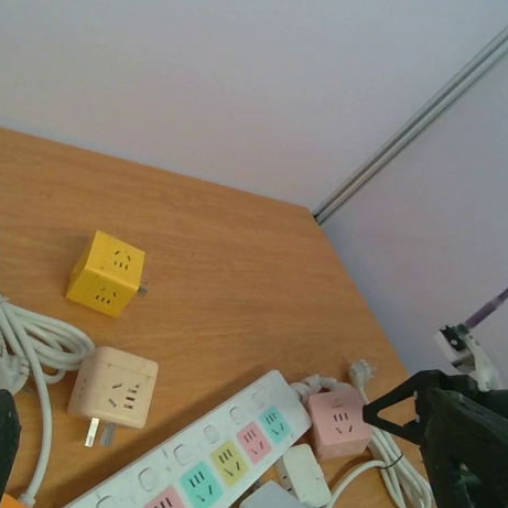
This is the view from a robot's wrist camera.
If the white adapter near <300, 473> stays put and the white power strip near <187, 482> is nudged sideways toward it, is the white power strip near <187, 482> nudged right or left?
right
If the camera were rotated 180 degrees about its viewing axis, would the white adapter near <300, 473> appear to the left of the gripper?
yes
